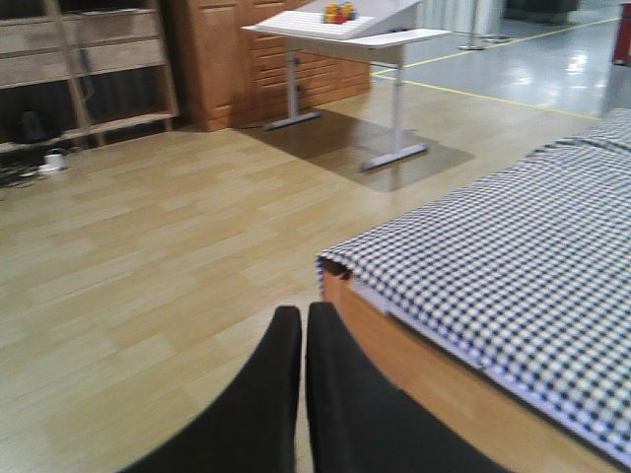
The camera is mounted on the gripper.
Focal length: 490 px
* **depth excess of point [262, 299] over point [143, 402]:** 38 centimeters
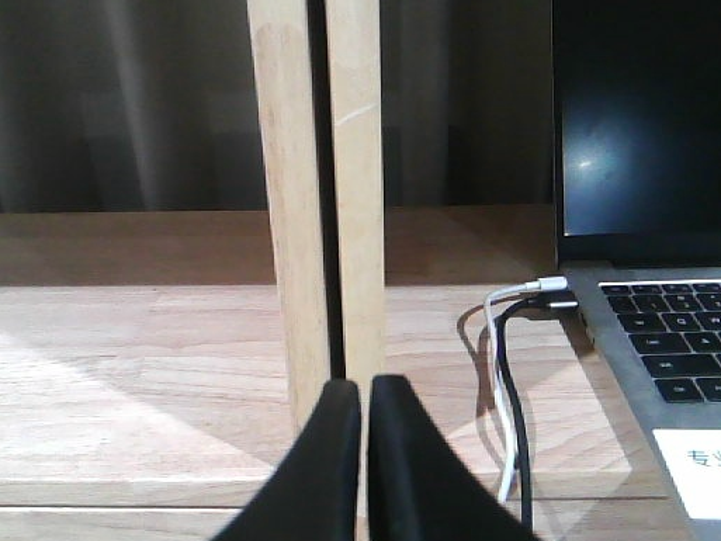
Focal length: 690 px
* **depth excess of point [222, 440] over point [266, 524]:** 27 centimeters
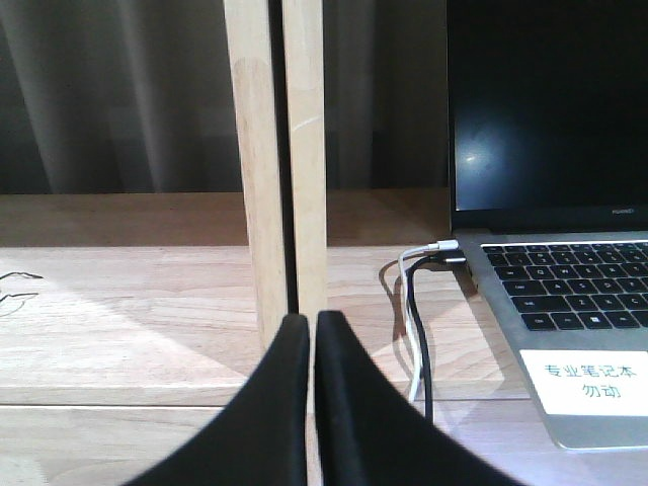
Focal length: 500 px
* **depth excess of point [291, 173] over point [375, 461]:** 20 centimeters
